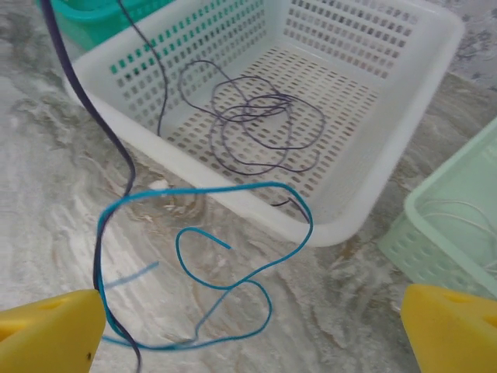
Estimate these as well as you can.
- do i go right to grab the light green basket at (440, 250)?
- yes
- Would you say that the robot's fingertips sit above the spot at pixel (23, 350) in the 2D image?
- Yes.
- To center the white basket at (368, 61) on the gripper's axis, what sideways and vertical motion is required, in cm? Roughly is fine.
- You'd move 16 cm right and 5 cm up.
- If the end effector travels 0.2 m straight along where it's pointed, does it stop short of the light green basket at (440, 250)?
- no
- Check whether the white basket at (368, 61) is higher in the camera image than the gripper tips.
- Yes.
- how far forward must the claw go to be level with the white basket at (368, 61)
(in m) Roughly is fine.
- 0.37 m.
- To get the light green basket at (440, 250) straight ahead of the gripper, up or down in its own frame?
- You'd move down.
